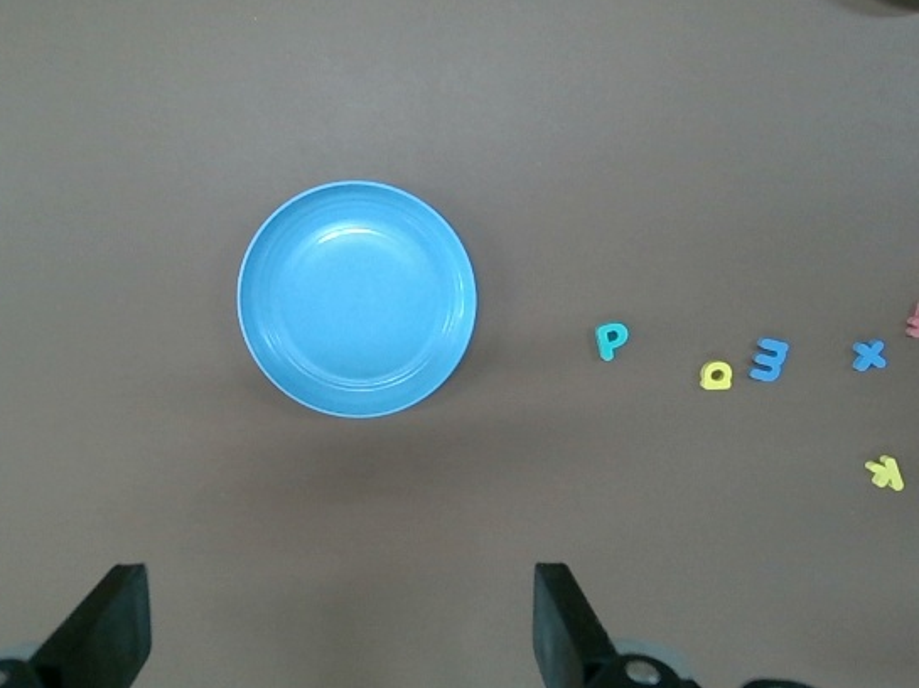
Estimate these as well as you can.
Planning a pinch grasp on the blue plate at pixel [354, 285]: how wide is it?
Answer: 197 millimeters.
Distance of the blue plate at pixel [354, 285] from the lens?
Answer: 555 millimeters.
